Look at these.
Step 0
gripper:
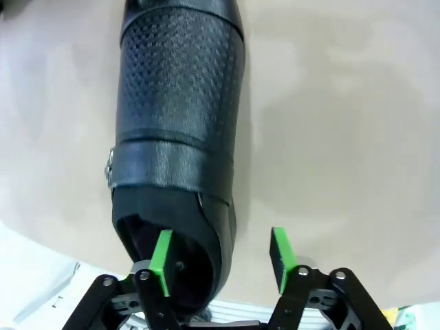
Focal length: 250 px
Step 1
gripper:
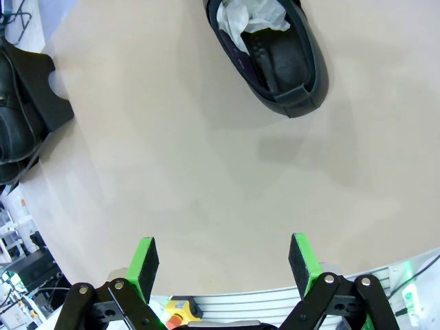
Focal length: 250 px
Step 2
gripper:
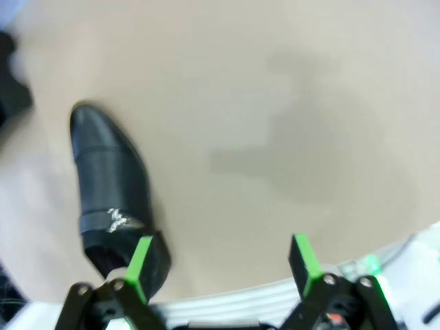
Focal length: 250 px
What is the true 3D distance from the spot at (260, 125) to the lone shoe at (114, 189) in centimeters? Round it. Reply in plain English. The actual distance between the spot at (260, 125) and the lone shoe at (114, 189) is close to 19 cm.
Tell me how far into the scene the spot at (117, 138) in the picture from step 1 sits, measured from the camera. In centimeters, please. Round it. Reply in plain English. The estimated depth of the spot at (117, 138) in the picture from step 1 from the camera is 38 cm.
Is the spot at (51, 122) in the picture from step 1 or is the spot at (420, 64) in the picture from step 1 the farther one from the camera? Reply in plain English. Of the spot at (51, 122) in the picture from step 1 and the spot at (420, 64) in the picture from step 1, the one with the larger depth is the spot at (51, 122) in the picture from step 1.
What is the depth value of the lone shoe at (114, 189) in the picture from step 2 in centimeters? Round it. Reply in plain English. The distance from the camera to the lone shoe at (114, 189) in the picture from step 2 comes out to 28 cm.
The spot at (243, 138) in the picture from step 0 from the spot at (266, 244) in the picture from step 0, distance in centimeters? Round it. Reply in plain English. The distance separating the spot at (243, 138) in the picture from step 0 and the spot at (266, 244) in the picture from step 0 is roughly 11 cm.
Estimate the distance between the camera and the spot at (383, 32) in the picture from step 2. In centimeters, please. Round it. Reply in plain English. The spot at (383, 32) in the picture from step 2 sits 22 cm from the camera.
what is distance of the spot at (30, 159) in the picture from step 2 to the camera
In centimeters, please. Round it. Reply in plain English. The camera is separated from the spot at (30, 159) in the picture from step 2 by 36 cm.
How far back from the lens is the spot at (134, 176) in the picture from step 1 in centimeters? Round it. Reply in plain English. The depth at the spot at (134, 176) in the picture from step 1 is 39 cm.
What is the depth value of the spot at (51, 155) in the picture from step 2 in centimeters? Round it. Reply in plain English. The distance from the camera to the spot at (51, 155) in the picture from step 2 comes out to 35 cm.
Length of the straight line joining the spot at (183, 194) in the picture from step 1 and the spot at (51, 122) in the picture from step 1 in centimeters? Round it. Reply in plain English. Straight-line distance, the spot at (183, 194) in the picture from step 1 to the spot at (51, 122) in the picture from step 1: 27 cm.
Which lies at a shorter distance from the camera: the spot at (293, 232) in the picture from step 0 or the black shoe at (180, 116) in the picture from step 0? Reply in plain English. For the spot at (293, 232) in the picture from step 0 versus the black shoe at (180, 116) in the picture from step 0, closer to the camera is the black shoe at (180, 116) in the picture from step 0.
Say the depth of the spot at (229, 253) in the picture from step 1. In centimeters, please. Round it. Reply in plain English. The depth at the spot at (229, 253) in the picture from step 1 is 36 cm.
